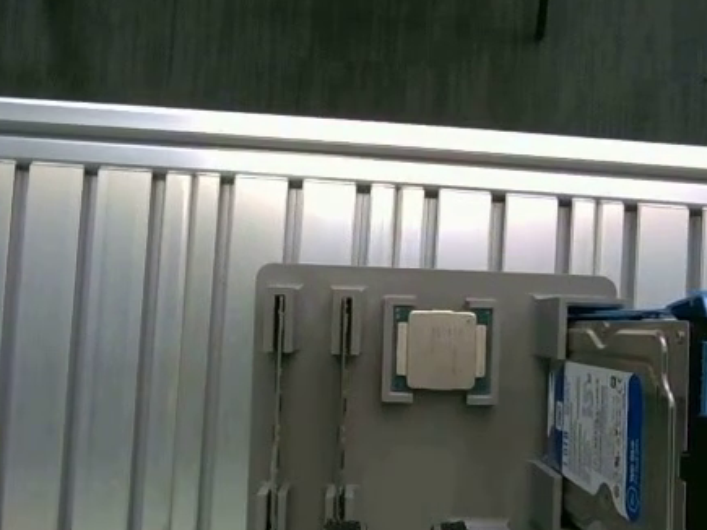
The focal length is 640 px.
Quick one: depth of the tray at pixel <434, 456> (centimetres)? -> 35.5 cm.
Quick one: depth of the spot at pixel <524, 236> (centimetres)? -> 37.7 cm.
Quick one: depth of the spot at pixel <177, 155> (centimetres)? -> 38.0 cm.
Quick one: depth of the spot at pixel <467, 33> (centimetres)? -> 127.3 cm.
Quick one: depth of the spot at pixel <142, 405> (centimetres)? -> 36.9 cm.
